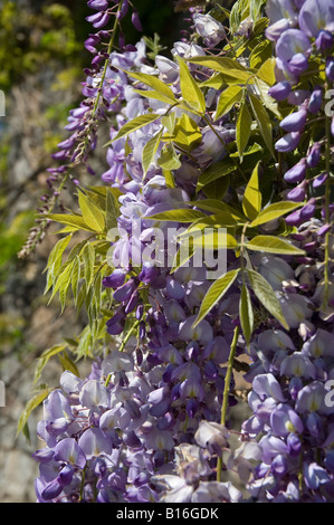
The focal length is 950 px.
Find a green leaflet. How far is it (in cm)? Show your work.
Location: (263, 122)
Endpoints: (250, 93), (274, 158)
Size in pixels = √((274 − 250)² + (158 − 93)²) = 69 px
Physical size ≈ 4.7 cm
Depth = focal length × physical size / size in pixels = 950 × 4.7 / 69 = 64.7 cm
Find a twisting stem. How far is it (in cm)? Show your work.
Location: (227, 391)
Endpoints: (217, 480), (236, 326)
Size in pixels = √((236 − 217)² + (480 − 326)²) = 155 px
Physical size ≈ 10.1 cm
Depth = focal length × physical size / size in pixels = 950 × 10.1 / 155 = 61.9 cm
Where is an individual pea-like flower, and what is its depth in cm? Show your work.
Location: (209, 29)
Endpoints: (196, 13), (219, 41)
Size in pixels = √((219 − 196)² + (41 − 13)²) = 36 px
Physical size ≈ 2.8 cm
Depth = focal length × physical size / size in pixels = 950 × 2.8 / 36 = 73.9 cm
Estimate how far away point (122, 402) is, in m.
0.693
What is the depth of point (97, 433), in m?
0.677
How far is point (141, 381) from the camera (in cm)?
71.2
